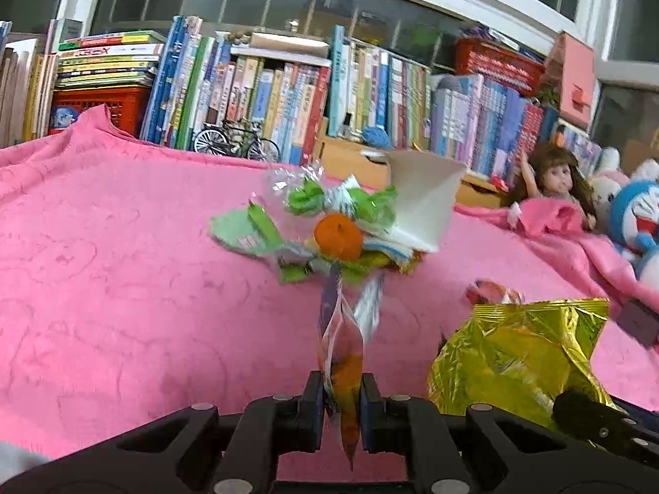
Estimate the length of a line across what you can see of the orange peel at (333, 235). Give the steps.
Actual span ≈ 4.6 cm
Edge pixels: (313, 233), (363, 240)
Apparent span = √((363 - 313)² + (240 - 233)²) = 50 px
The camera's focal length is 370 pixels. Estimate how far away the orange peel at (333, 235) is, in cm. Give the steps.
Depth = focal length · actual span / apparent span = 370 · 4.6 / 50 = 34.0 cm
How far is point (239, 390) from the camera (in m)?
0.18
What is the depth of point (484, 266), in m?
0.47
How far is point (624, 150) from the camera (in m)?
0.67
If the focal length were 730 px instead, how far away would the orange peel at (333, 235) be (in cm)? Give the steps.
Depth = focal length · actual span / apparent span = 730 · 4.6 / 50 = 67.2 cm
